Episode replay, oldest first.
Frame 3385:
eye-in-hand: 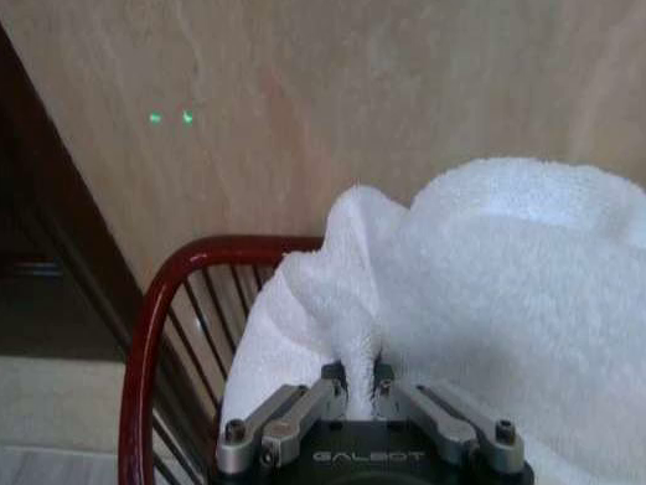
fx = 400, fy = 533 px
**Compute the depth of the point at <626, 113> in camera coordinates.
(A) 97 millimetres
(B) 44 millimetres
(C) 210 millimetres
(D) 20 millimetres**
C

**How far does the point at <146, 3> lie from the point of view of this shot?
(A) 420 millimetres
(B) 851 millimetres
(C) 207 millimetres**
C

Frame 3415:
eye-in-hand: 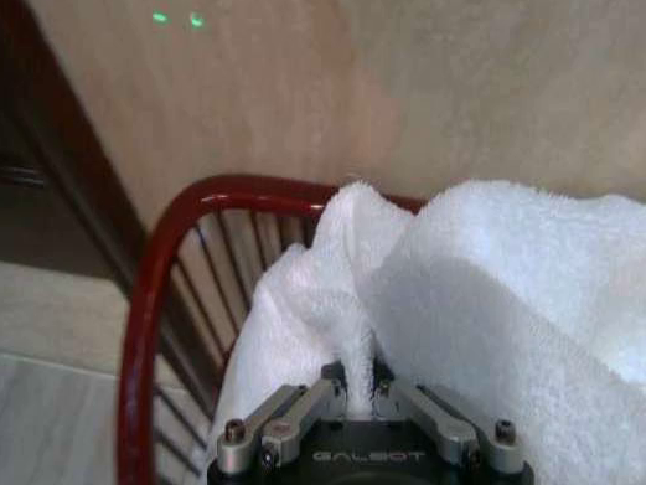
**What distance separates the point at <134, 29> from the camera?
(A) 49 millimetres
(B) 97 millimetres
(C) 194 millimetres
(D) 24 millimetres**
C

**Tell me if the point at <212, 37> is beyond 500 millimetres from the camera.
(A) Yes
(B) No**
B

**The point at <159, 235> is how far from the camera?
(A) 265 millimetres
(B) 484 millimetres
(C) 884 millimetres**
A

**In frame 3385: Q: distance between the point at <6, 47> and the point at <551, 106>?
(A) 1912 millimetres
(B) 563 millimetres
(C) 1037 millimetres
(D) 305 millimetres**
D

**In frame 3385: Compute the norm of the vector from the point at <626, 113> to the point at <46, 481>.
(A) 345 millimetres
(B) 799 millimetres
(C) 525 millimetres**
B

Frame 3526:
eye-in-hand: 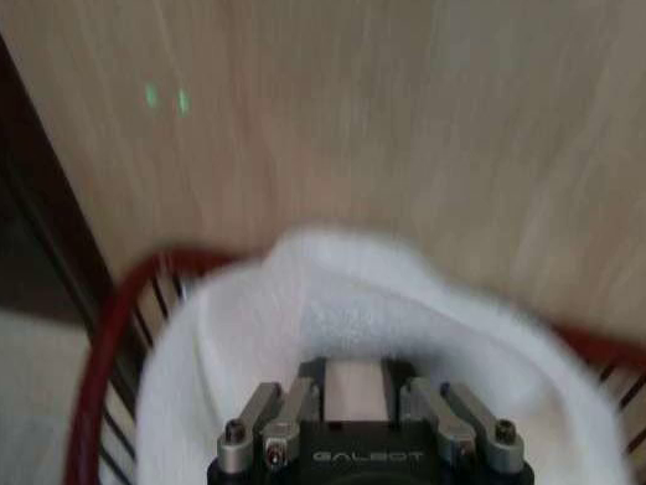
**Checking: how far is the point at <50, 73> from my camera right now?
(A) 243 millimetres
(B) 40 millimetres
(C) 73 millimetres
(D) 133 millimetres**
A

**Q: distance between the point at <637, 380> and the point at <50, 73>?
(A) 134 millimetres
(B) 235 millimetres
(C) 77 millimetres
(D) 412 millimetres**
D

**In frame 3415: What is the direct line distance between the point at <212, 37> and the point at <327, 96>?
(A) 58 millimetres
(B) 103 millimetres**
A

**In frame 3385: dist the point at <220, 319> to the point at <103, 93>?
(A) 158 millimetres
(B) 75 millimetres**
A

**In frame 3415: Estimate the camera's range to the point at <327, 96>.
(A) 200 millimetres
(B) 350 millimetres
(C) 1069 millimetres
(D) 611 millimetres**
A

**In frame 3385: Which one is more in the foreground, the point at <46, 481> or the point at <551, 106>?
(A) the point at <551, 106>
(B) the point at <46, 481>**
A

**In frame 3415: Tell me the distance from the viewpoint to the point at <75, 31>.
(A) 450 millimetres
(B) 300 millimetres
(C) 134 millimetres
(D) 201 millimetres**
D

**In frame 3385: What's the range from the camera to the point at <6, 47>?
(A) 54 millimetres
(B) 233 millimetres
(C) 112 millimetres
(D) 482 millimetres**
B

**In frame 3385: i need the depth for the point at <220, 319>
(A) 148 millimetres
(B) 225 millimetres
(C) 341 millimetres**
C

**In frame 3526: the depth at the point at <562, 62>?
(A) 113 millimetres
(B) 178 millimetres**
B

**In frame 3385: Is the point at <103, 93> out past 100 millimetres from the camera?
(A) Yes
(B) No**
A

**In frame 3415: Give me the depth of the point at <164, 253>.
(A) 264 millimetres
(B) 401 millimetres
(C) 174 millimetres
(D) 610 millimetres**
A

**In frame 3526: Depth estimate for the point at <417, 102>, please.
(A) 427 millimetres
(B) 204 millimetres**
B

